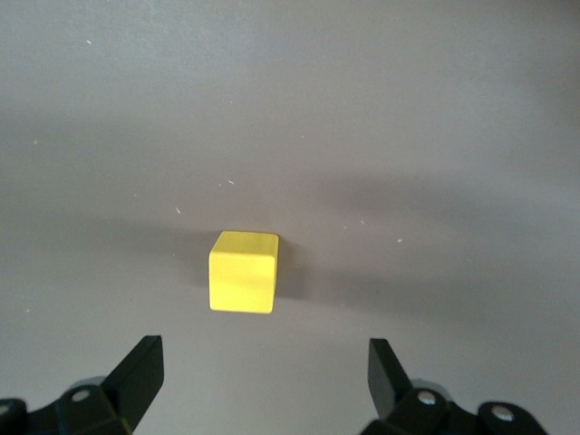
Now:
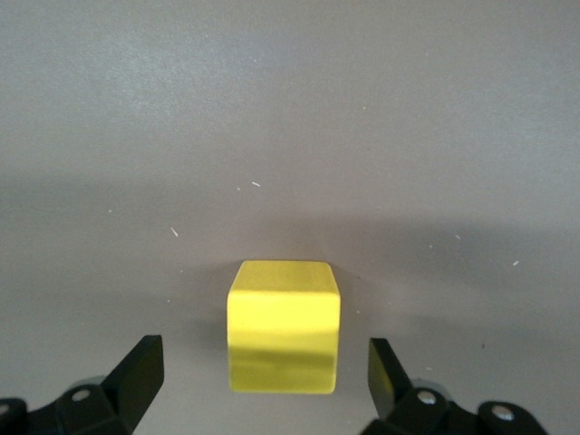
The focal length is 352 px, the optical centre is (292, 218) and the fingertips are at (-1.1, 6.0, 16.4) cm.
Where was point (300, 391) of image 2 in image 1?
[251, 311]
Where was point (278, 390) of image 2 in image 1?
[239, 309]
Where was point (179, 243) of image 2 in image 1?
[181, 217]
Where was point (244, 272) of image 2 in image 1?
[221, 239]
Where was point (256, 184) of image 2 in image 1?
[231, 182]
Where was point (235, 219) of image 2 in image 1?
[217, 204]
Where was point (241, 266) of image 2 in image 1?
[220, 235]
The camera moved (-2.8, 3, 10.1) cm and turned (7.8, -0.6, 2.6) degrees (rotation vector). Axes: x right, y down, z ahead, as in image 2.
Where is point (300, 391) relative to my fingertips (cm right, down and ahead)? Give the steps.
Same point in image 1: (251, 311)
Lens distortion: small
Without the rotation = (251, 311) rotated by (-7.8, 0.6, -2.6) degrees = (258, 366)
Parallax in x = 258 - 300 = -42 px
Pixels from centre = 258 - 292 = -34 px
Depth = (focal length × move right - pixels from centre × move ahead) / parallax = (352 × (-2.8) - (-34) × 10.1) / (-42) = (-985.6 - (-343.4)) / (-42) = -642.2 / (-42) = 15.3 cm
Right of the camera = (x - centre x) × depth / focal length = (300 - 292) × 15.3 / 352 = 0.3 cm
Down from the camera = (y - centre y) × depth / focal length = (391 - 218) × 15.3 / 352 = 7.5 cm
Offset = (right, down, depth) - fingertips = (0.3, 7.5, 15.3) - (-1.1, 6.0, 16.4) = (1.4, 1.5, -1.1) cm
Between the fingers? maybe
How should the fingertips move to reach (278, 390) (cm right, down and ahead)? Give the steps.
Same point in image 1: (239, 309)
Lens distortion: small
Without the rotation = (239, 309) rotated by (-7.8, 0.6, -2.6) degrees = (246, 365)
Parallax in x = 246 - 278 = -32 px
Pixels from centre = 246 - 292 = -46 px
Depth = (focal length × move right - pixels from centre × move ahead) / parallax = (352 × (-2.8) - (-46) × 10.1) / (-32) = (-985.6 - (-464.6)) / (-32) = -521 / (-32) = 16.3 cm
Right of the camera = (x - centre x) × depth / focal length = (278 - 292) × 16.3 / 352 = -0.6 cm
Down from the camera = (y - centre y) × depth / focal length = (390 - 218) × 16.3 / 352 = 8.0 cm
Offset = (right, down, depth) - fingertips = (-0.6, 8.0, 16.3) - (-1.1, 6.0, 16.4) = (0.5, 2.0, -0.1) cm
Between the fingers? no
